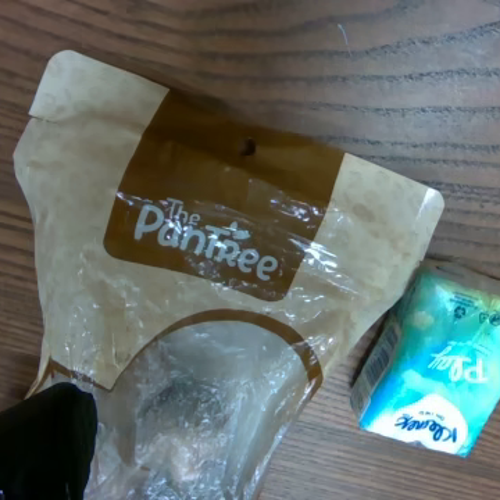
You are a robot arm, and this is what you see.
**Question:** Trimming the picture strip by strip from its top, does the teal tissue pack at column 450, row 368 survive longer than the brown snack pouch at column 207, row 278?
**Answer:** Yes

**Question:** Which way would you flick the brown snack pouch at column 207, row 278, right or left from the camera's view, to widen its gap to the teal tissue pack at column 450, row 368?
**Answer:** Left

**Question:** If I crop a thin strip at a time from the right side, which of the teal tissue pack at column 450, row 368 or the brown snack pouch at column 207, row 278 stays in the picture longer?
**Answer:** The brown snack pouch

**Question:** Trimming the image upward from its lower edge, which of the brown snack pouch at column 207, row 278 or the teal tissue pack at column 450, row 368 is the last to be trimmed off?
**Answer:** The brown snack pouch

